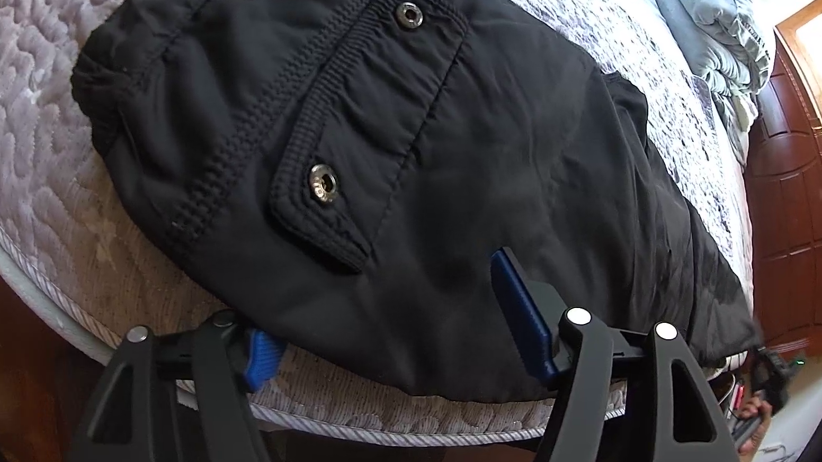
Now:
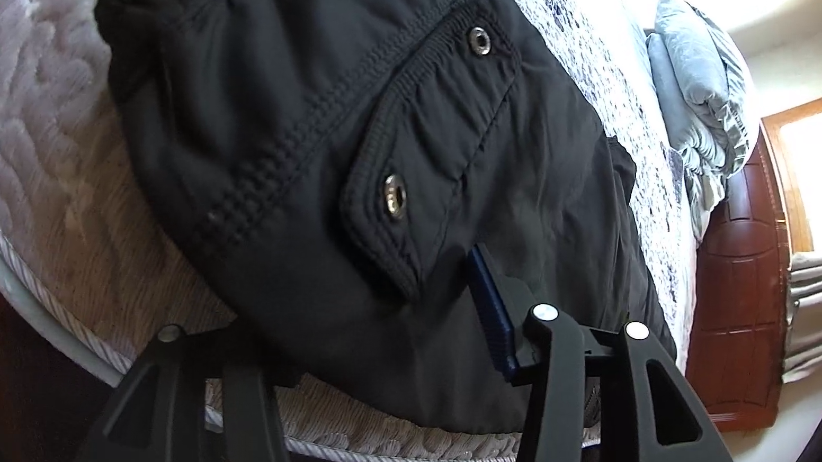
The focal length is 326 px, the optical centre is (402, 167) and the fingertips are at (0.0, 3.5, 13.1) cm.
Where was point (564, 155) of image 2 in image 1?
[546, 101]
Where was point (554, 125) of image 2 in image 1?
[526, 74]
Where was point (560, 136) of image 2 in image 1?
[537, 83]
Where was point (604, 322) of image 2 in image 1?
[637, 265]
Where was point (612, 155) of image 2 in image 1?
[612, 90]
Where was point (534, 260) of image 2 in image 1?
[532, 213]
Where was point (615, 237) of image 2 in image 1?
[630, 173]
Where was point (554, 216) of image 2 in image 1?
[552, 165]
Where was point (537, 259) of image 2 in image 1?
[537, 211]
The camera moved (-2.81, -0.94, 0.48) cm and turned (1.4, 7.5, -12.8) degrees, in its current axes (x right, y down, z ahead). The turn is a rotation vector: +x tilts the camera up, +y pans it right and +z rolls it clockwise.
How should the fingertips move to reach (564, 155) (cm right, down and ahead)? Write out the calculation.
Match in image 1: (546, 101)
Lens distortion: small
Without the rotation = (546, 101) rotated by (-1.4, -7.5, 12.8) degrees = (507, 139)
Shift in x = 507 - 564 = -57 px
Pixels from centre = 507 - 402 = 105 px
Depth = (focal length * move right - pixels from centre * move ahead) / shift = (326 * (-2.81) - 105 * 0.48) / (-57) = (-916.06 - 50.4) / (-57) = -966.46 / (-57) = 17.0 cm
Right of the camera ≈ 9.3 cm
Down from the camera ≈ -0.7 cm
From the fingertips = (right, down, depth) - fingertips = (9.3, -0.7, 17.0) - (0.0, 3.5, 13.1) = (9.3, -4.2, 3.9) cm
Would the fingertips close on that exact spot? no
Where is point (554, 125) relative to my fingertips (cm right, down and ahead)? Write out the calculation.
Match in image 1: (526, 74)
Lens distortion: small
Without the rotation = (526, 74) rotated by (-1.4, -7.5, 12.8) degrees = (495, 110)
Shift in x = 495 - 554 = -59 px
Pixels from centre = 495 - 402 = 93 px
Depth = (focal length * move right - pixels from centre * move ahead) / shift = (326 * (-2.81) - 93 * 0.48) / (-59) = (-916.06 - 44.64) / (-59) = -960.7 / (-59) = 16.3 cm
Right of the camera ≈ 8.3 cm
Down from the camera ≈ -2.3 cm
From the fingertips = (right, down, depth) - fingertips = (8.3, -2.3, 16.3) - (0.0, 3.5, 13.1) = (8.3, -5.8, 3.2) cm
Would the fingertips close on that exact spot? no
